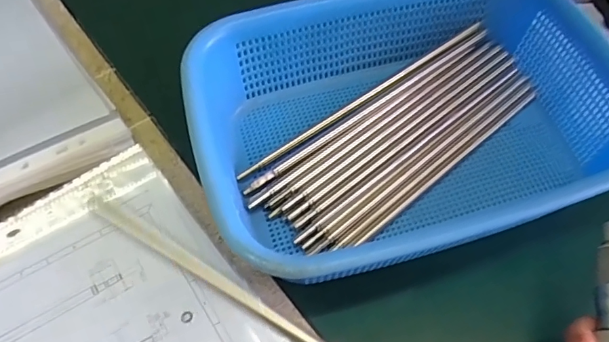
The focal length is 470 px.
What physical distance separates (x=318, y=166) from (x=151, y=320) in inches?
5.99

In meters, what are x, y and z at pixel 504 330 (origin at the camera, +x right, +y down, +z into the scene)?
(0.139, 0.111, 0.311)

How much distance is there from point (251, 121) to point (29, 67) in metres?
0.187

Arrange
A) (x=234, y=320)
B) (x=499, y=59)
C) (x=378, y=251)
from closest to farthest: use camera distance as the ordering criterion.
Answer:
(x=378, y=251) → (x=234, y=320) → (x=499, y=59)

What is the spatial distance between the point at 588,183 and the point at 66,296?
34.4 cm

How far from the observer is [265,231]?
0.337m

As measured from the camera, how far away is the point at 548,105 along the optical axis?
0.377 m

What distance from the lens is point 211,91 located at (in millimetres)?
336

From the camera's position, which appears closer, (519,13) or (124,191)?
(124,191)

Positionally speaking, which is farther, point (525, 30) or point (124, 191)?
point (525, 30)

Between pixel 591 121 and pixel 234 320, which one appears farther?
pixel 591 121

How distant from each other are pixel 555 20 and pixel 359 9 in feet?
0.486

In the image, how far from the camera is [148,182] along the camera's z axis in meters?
0.330

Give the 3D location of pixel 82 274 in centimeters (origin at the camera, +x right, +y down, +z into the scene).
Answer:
(-13.7, 6.6, 30.0)

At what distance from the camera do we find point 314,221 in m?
0.324

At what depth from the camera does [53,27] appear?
1.423ft

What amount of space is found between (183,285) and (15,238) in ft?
0.375

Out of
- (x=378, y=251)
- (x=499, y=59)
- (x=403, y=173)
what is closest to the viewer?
(x=378, y=251)

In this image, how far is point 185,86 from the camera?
0.317 m

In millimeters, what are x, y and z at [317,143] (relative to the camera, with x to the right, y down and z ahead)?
(10, -20, 356)

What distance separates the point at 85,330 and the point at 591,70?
0.376m

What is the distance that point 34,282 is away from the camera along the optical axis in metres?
0.299

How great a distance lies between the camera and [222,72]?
355mm
